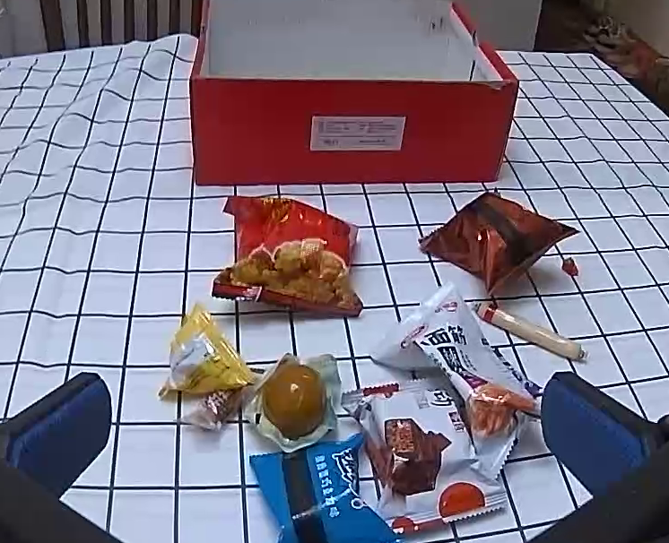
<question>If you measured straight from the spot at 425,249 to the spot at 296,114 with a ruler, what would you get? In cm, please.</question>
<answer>15.3 cm</answer>
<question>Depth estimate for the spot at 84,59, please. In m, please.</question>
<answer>0.769 m</answer>
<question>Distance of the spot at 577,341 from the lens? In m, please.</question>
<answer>0.452 m</answer>
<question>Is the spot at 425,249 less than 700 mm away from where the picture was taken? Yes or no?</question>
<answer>yes</answer>
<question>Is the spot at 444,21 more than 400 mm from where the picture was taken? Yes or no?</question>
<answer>yes</answer>
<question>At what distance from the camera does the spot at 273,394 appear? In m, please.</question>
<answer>0.391 m</answer>
